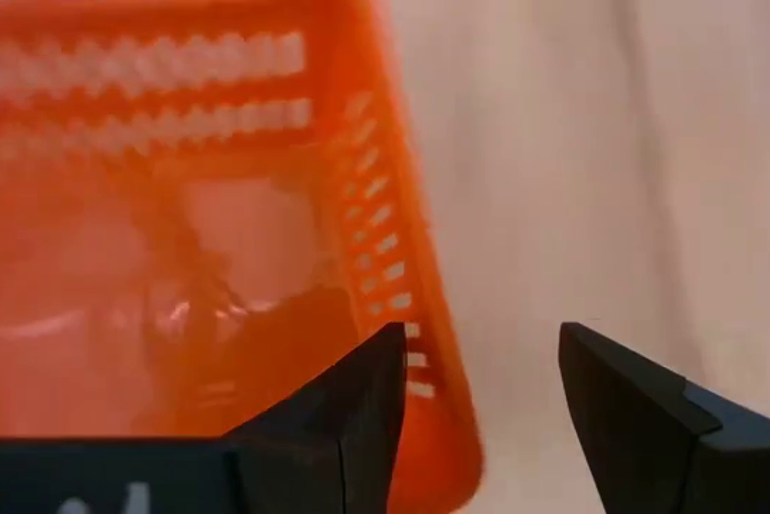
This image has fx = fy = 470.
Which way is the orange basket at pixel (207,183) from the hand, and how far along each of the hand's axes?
Should be 8.4 centimetres left, 2.8 centimetres up and 4.4 centimetres forward.
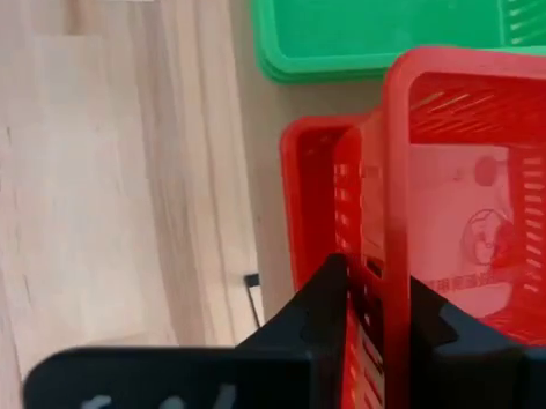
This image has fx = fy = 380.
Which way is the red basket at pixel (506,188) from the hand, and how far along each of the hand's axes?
Should be 7.2 centimetres right, 0.1 centimetres up and 6.9 centimetres forward.
